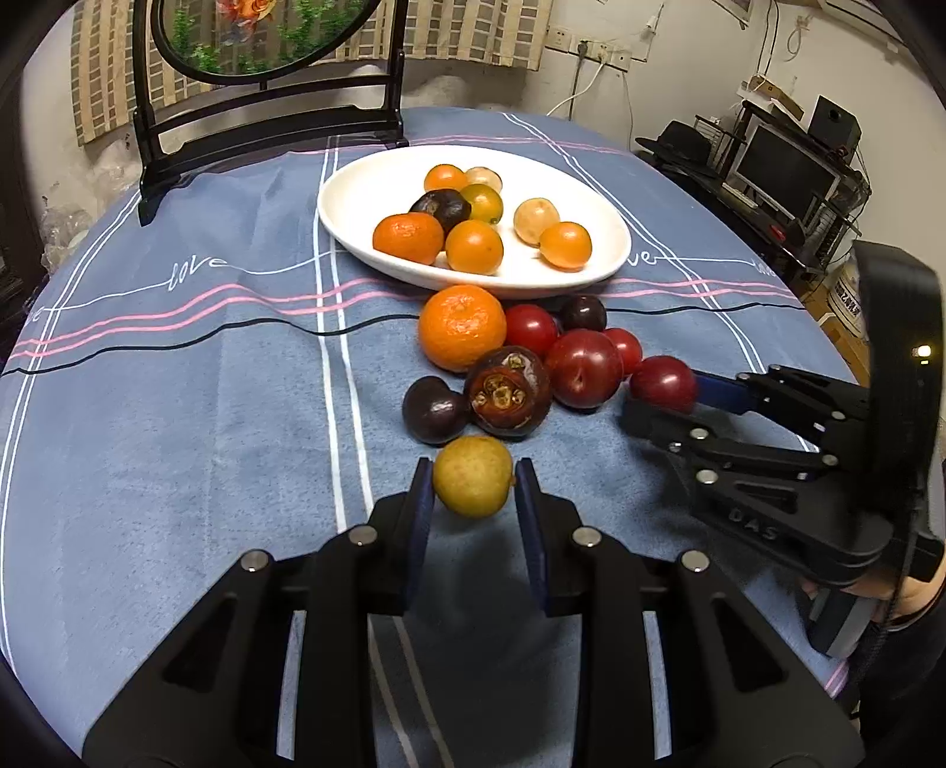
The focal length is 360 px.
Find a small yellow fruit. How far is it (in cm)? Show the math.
Location: (471, 480)
Opposite edges: (472, 435), (472, 518)
Span in pixels = 518 - 435 = 83 px
Physical span ≈ 2.6 cm
Depth = focal length · physical span / span in pixels = 360 · 2.6 / 83 = 11.3 cm
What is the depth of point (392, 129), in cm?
37.5
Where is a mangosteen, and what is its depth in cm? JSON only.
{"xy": [508, 391], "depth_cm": 16.0}
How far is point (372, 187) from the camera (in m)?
0.290
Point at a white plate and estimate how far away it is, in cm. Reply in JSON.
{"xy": [354, 200], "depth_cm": 27.2}
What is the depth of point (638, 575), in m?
0.068
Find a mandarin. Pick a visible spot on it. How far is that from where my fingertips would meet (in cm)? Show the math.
Where the fingertips would meet: at (471, 469), depth ≈ 13.1 cm
Mandarin: at (463, 326), depth ≈ 17.4 cm
Forward = object depth - fingertip depth = 17.4 - 13.1 = 4.3 cm
Right of the fingertips ≈ -0.4 cm
Down from the fingertips ≈ -5.8 cm
Total distance = √(forward² + right² + down²) = √(4.3² + (-0.4)² + (-5.8)²) = 7.2 cm
